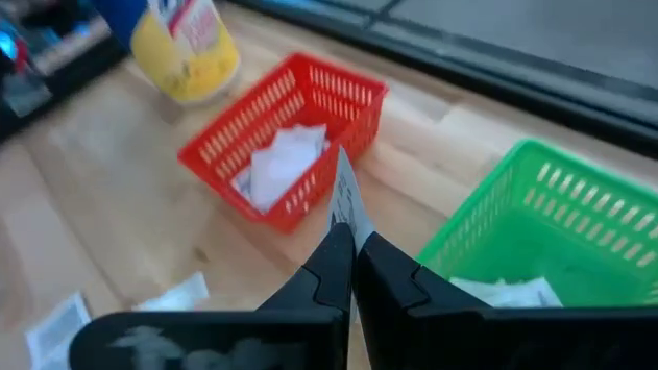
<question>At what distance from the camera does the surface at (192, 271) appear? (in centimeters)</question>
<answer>28 cm.</answer>
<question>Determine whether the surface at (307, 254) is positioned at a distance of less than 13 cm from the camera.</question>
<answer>No.</answer>
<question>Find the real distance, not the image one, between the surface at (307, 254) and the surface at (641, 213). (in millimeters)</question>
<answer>210 mm.</answer>
